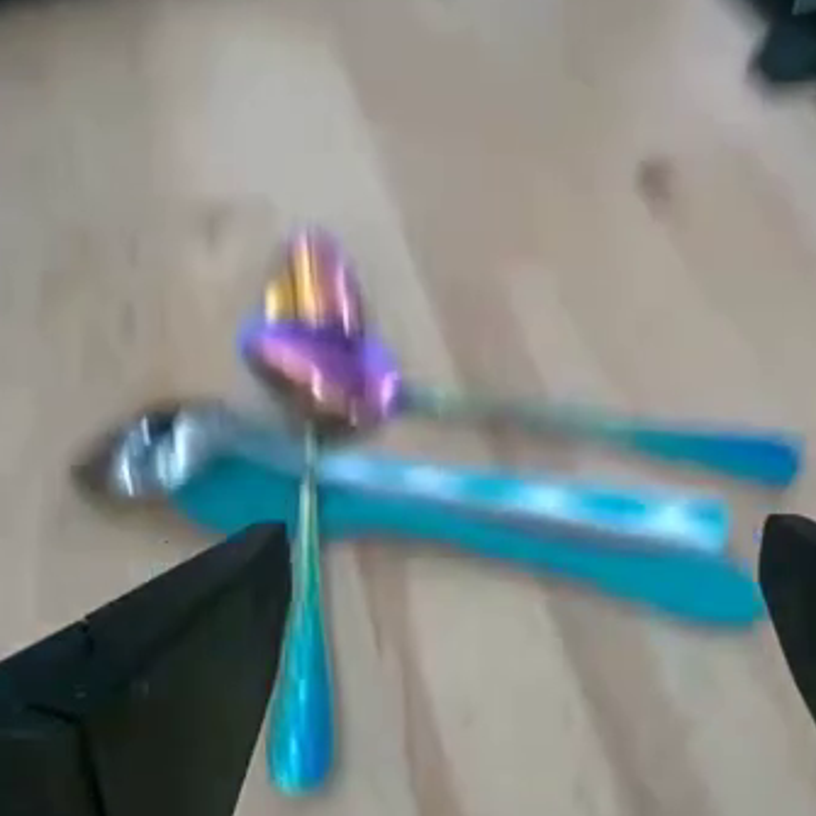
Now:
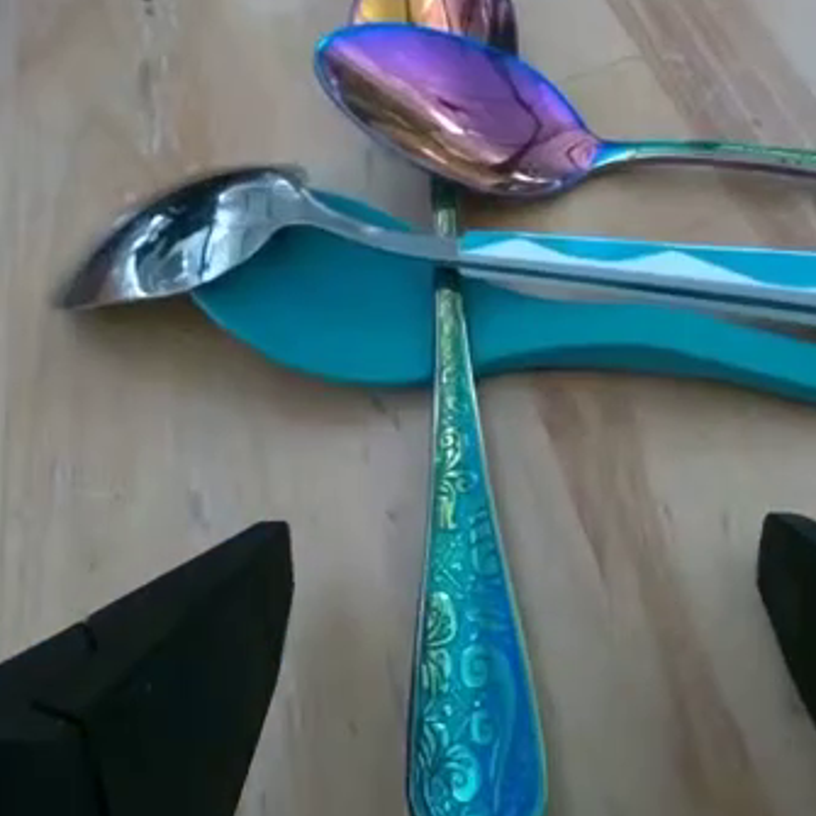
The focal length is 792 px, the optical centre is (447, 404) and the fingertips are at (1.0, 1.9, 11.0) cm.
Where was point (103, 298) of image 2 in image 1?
[107, 488]
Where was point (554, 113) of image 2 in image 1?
[375, 378]
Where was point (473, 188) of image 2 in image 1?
[326, 423]
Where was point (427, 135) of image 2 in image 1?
[299, 395]
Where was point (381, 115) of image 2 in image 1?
[273, 384]
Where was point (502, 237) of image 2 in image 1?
[338, 459]
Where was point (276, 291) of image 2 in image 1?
[210, 486]
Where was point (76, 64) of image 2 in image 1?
[81, 304]
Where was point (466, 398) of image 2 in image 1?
[313, 554]
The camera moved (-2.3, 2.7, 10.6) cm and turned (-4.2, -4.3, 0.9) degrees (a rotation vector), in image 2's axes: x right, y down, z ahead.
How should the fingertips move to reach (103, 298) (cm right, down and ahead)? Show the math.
In image 1: (107, 488)
Lens distortion: small
With the camera's turn undone = (107, 488) rotated by (4.2, 4.3, -0.9) degrees = (178, 433)
Disparity in y = 433 - 298 = 135 px
Pixels from centre = 433 - 404 = 29 px
Depth = (focal length * move down - pixels from centre * move ahead) / disparity = (792 * 2.7 - 29 * 10.6) / 135 = (2138.4 - 307.4) / 135 = 1831 / 135 = 13.6 cm
Right of the camera = (x - centre x) * depth / focal length = (103 - 447) * 13.6 / 792 = -5.9 cm
Down from the camera = (y - centre y) * depth / focal length = (298 - 404) * 13.6 / 792 = -1.8 cm
From the fingertips = (right, down, depth) - fingertips = (-5.9, -1.8, 13.6) - (1.0, 1.9, 11.0) = (-6.9, -3.7, 2.6) cm
If I closed now, would that point be between the fingertips? no
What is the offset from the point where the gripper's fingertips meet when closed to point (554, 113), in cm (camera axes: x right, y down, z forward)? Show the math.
In image 1: (375, 378)
Lens distortion: small
With the camera's turn undone = (375, 378) rotated by (4.2, 4.3, -0.9) degrees = (434, 321)
Disparity in y = 321 - 113 = 208 px
Pixels from centre = 321 - 404 = -83 px
Depth = (focal length * move down - pixels from centre * move ahead) / disparity = (792 * 2.7 - (-83) * 10.6) / 208 = (2138.4 - (-879.8)) / 208 = 3018.2 / 208 = 14.5 cm
Right of the camera = (x - centre x) * depth / focal length = (554 - 447) * 14.5 / 792 = 2.0 cm
Down from the camera = (y - centre y) * depth / focal length = (113 - 404) * 14.5 / 792 = -5.3 cm
From the fingertips = (right, down, depth) - fingertips = (2.0, -5.3, 14.5) - (1.0, 1.9, 11.0) = (1.0, -7.2, 3.5) cm
If I closed now, would that point be between the fingertips? no
